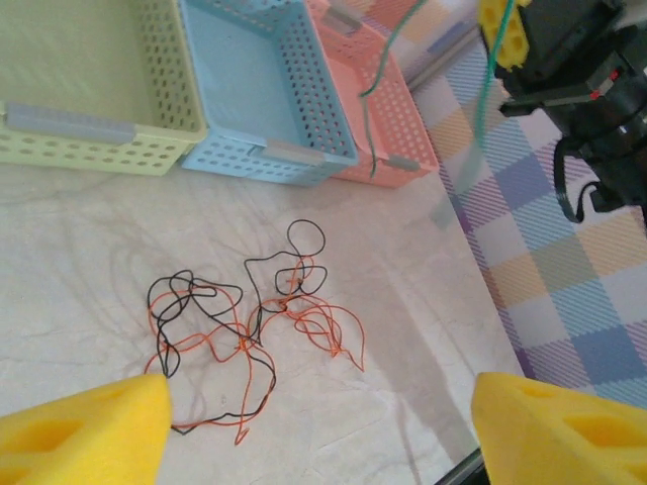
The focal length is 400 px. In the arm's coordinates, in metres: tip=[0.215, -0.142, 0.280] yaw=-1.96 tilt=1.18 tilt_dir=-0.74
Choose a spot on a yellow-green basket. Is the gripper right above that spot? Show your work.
Yellow-green basket: pixel (99, 93)
Where the gripper would land: (67, 470)
Error right in the picture ≈ -0.077 m (as if seen from straight overhead; perspective puts the point's pixel right of the landing spot)
Error up in the picture ≈ 0.319 m
Picture right, in the arm's axes = (cos(yaw), sin(yaw)) = (cos(-1.96), sin(-1.96)) = (-0.379, -0.925)
Picture up, in the arm's axes = (-sin(yaw), cos(yaw)) = (0.925, -0.379)
Move = error right · picture right + error up · picture up = -0.077 · (-0.379, -0.925) + 0.319 · (0.925, -0.379) = (0.324, -0.050) m
Goal = tip + move = (0.215, -0.142) + (0.324, -0.050) = (0.539, -0.192) m
Length of the move = √(0.324² + (-0.050)²) = 0.328 m
Lined up (within 0.02 m)? 0.328 ≥ 0.02, so no
